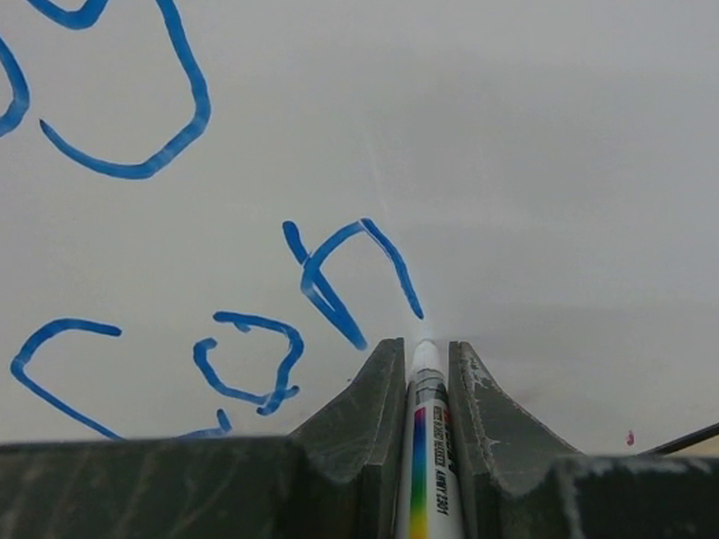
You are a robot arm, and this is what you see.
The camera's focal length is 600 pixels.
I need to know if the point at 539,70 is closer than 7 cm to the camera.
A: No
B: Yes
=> A: No
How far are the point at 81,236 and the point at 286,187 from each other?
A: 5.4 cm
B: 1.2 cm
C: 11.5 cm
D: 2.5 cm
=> A: 5.4 cm
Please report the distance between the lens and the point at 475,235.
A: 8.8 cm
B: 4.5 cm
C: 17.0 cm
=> C: 17.0 cm
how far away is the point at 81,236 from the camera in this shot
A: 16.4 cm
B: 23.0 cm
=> A: 16.4 cm
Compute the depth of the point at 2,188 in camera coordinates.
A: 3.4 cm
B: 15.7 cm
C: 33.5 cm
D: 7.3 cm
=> B: 15.7 cm
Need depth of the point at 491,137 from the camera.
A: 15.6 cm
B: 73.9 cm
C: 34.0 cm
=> A: 15.6 cm
